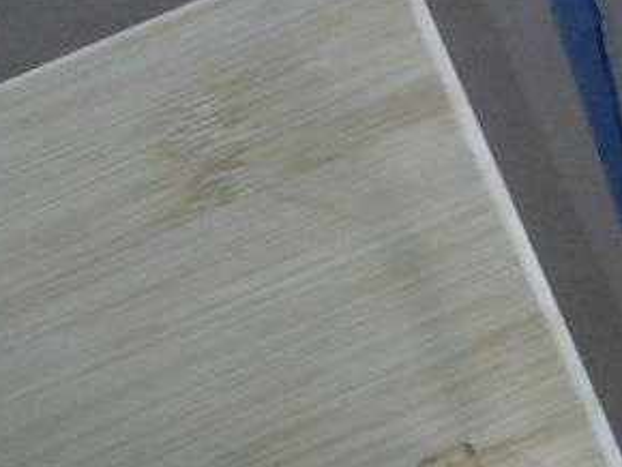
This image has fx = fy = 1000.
Guess how far the point at (515, 13) is from the lens.
17.9 cm

Estimate the distance from the camera to the point at (573, 133).
17.7 cm

Looking at this photo, what's the depth of the point at (305, 305)?
17.0 cm

From the point at (361, 13), how far is the point at (305, 305)?
5.0 cm

Please compute the straight-line distance between the point at (573, 133) and the point at (352, 388).
6.0 cm

